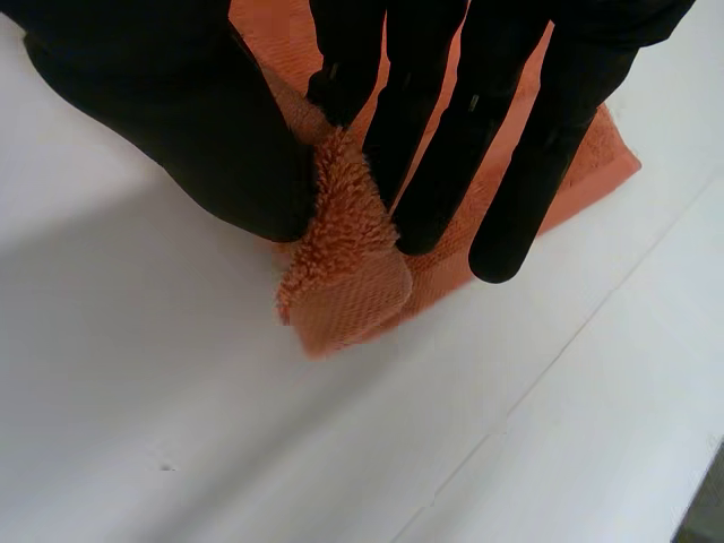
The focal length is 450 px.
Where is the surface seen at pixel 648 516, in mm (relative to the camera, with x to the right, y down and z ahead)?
(160, 137, 243)

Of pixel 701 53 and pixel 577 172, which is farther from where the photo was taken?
pixel 701 53

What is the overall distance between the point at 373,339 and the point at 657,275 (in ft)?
0.700

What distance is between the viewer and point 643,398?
259mm

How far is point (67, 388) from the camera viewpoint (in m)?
0.142

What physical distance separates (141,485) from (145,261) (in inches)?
2.97

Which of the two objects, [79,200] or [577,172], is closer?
[79,200]

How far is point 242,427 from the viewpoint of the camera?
0.533 feet

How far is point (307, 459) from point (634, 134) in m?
0.304

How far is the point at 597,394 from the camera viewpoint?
9.62 inches

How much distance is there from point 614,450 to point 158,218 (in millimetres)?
256

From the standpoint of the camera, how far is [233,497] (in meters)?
0.156

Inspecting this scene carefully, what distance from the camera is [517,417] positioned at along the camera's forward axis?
217mm

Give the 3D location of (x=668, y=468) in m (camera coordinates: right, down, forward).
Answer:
(0.180, 0.117, 0.257)

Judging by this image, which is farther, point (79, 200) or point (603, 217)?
point (603, 217)

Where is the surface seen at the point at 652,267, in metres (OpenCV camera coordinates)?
(0.191, 0.000, 0.287)

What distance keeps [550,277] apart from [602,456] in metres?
0.099

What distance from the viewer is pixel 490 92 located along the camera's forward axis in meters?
0.133

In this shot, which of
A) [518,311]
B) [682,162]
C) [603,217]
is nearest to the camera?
[518,311]

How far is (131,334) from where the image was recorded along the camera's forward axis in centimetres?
15.3

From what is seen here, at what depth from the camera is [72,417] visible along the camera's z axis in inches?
5.55

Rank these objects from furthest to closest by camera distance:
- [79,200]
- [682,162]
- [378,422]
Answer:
1. [682,162]
2. [378,422]
3. [79,200]

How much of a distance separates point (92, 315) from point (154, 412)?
0.039 m
